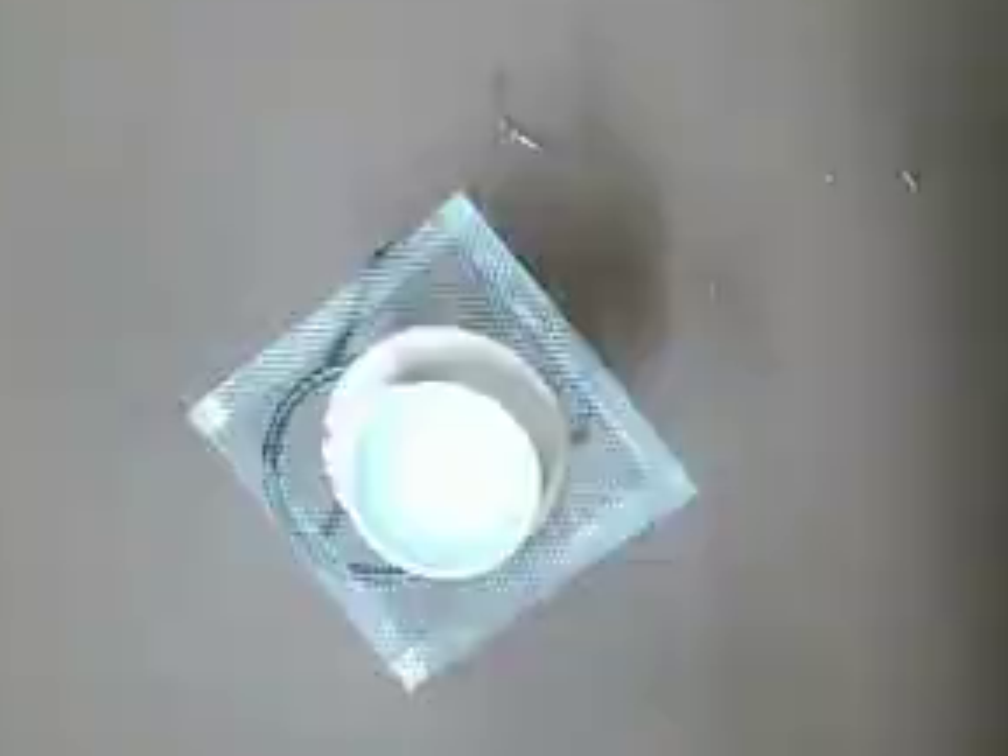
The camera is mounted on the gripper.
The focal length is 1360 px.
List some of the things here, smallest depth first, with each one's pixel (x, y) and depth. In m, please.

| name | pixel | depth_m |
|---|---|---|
| white bottle cap | [446, 449] | 0.440 |
| clear square plastic packet | [621, 481] | 0.459 |

